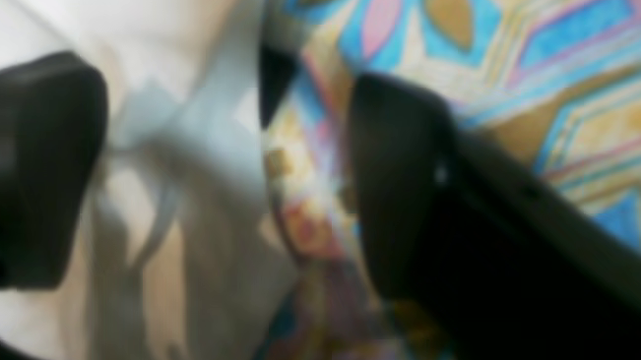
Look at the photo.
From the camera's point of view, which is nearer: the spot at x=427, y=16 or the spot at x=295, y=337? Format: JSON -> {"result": "spot at x=427, y=16"}
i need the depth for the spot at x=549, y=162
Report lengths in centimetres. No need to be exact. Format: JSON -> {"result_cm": 14}
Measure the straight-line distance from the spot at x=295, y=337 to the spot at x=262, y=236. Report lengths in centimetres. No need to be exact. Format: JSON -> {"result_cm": 3}
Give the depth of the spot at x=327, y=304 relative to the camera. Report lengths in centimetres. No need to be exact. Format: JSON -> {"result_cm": 16}
